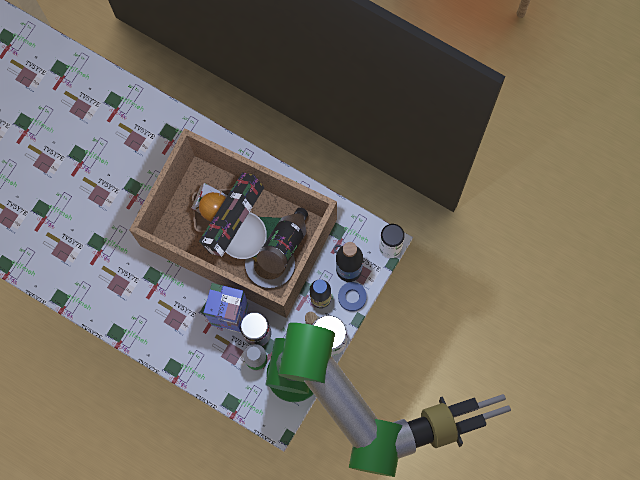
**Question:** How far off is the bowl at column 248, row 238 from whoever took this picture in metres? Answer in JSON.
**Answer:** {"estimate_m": 2.97}

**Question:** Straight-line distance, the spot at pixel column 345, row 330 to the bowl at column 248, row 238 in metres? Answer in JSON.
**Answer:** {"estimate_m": 0.31}

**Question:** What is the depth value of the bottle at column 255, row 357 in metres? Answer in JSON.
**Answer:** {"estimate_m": 2.87}

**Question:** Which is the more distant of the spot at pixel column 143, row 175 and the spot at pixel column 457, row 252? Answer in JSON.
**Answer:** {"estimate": "spot at pixel column 457, row 252"}

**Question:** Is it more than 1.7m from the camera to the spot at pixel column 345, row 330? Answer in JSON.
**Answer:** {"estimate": true}

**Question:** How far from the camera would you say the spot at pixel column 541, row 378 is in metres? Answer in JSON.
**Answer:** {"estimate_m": 3.86}

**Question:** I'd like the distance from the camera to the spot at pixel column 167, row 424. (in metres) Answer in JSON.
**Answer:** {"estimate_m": 3.84}

